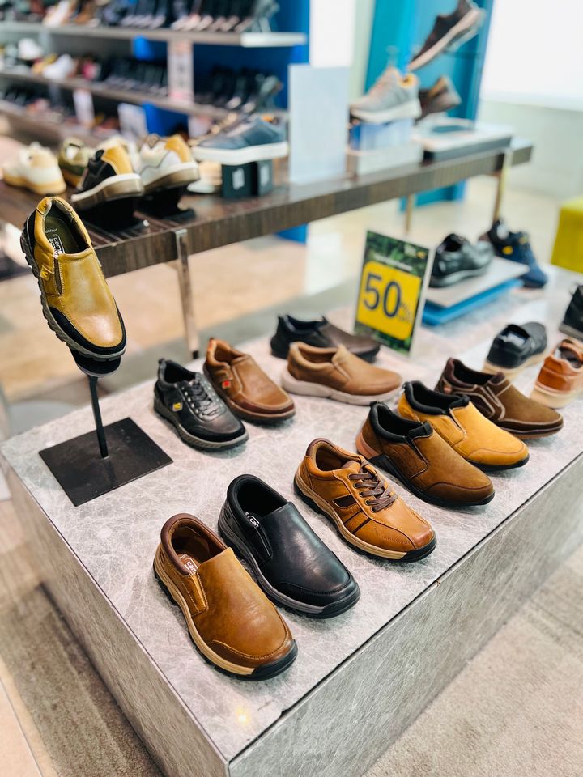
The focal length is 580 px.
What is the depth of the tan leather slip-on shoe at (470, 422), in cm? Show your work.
Opposite edges: (403, 385), (522, 466)
Actual span parallel to the image plane ~ 30.1 cm
Span in pixels = sqrt((522 - 403)**2 + (466 - 385)**2) = 144 px
Depth = focal length * actual span / span in pixels = 580 * 30.1 / 144 = 121.2 cm
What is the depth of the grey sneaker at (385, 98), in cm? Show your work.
Opposite edges: (350, 105), (420, 105)
Actual span parallel to the image plane ~ 25.2 cm
Span in pixels = 420 - 350 = 70 px
Depth = focal length * actual span / span in pixels = 580 * 25.2 / 70 = 208.8 cm
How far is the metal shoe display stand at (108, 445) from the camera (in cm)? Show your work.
Opposite edges: (89, 375), (170, 464)
Actual span parallel to the image plane ~ 26.3 cm
Span in pixels = sqrt((170 - 89)**2 + (464 - 375)**2) = 120 px
Depth = focal length * actual span / span in pixels = 580 * 26.3 / 120 = 127.1 cm
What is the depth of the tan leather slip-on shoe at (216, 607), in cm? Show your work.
Opposite edges: (163, 525), (277, 675)
Actual span parallel to the image plane ~ 28.1 cm
Span in pixels = sqrt((277 - 163)**2 + (675 - 525)**2) = 188 px
Depth = focal length * actual span / span in pixels = 580 * 28.1 / 188 = 86.7 cm
